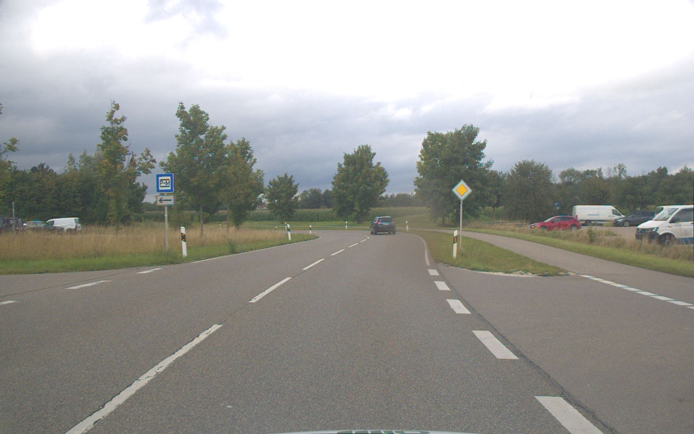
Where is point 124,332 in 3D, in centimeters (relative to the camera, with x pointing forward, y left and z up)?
(723, 283, -141)

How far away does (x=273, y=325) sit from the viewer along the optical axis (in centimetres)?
794

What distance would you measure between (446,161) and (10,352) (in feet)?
203

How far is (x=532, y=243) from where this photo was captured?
3213 cm

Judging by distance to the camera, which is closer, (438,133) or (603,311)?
(603,311)

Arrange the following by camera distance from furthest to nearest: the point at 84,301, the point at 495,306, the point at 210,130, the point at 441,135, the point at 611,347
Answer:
1. the point at 441,135
2. the point at 210,130
3. the point at 495,306
4. the point at 84,301
5. the point at 611,347

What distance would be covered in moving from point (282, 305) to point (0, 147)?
16.4 metres

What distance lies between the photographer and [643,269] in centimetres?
1708

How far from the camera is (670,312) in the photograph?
9522 mm

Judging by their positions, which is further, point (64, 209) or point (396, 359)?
point (64, 209)

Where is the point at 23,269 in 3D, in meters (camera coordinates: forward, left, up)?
(15.55, 8.78, -1.41)

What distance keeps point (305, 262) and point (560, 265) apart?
26.4 ft

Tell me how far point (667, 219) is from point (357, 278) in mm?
19227

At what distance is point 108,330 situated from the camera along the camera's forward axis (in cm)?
718

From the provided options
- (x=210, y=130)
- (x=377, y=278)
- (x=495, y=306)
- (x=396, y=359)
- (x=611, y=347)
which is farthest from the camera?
(x=210, y=130)

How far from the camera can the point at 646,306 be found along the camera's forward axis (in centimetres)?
1011

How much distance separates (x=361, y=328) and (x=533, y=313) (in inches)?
127

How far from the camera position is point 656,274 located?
15637mm

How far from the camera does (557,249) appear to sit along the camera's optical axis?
27007 mm

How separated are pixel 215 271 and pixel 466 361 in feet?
31.8

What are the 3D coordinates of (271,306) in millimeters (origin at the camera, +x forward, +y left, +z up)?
(9404, 1302, -1435)

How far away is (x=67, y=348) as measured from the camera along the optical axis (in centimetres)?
631

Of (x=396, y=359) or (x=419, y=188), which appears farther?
(x=419, y=188)
